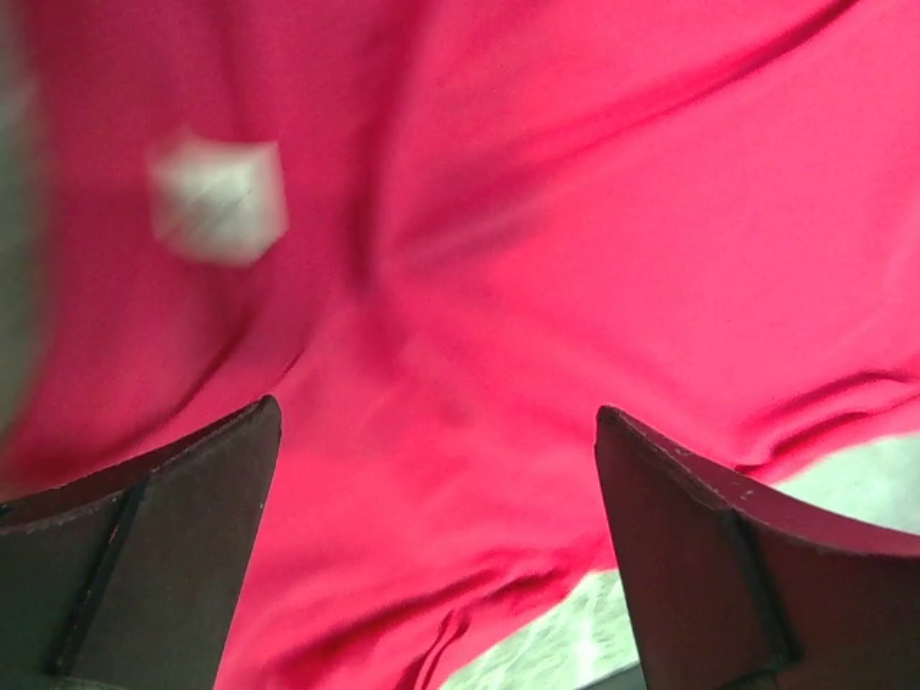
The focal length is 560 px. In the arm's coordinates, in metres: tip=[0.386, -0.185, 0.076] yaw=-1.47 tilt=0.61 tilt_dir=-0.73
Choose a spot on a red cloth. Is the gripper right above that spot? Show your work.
Red cloth: pixel (564, 207)
Where the gripper would land: (367, 331)
Error right in the image ≈ 0.079 m
Error up in the image ≈ 0.034 m
Image right, in the arm's axes = (cos(yaw), sin(yaw)) = (cos(-1.47), sin(-1.47)) = (0.101, -0.995)
Image up, in the arm's axes = (-sin(yaw), cos(yaw)) = (0.995, 0.101)
Move = error right × image right + error up × image up = 0.079 × (0.101, -0.995) + 0.034 × (0.995, 0.101) = (0.042, -0.075) m
Target = tip + move = (0.386, -0.185) + (0.042, -0.075) = (0.428, -0.260) m
Length of the move = √(0.042² + (-0.075)²) = 0.086 m
Lined up (within 0.02 m)? 0.086 ≥ 0.02, so no
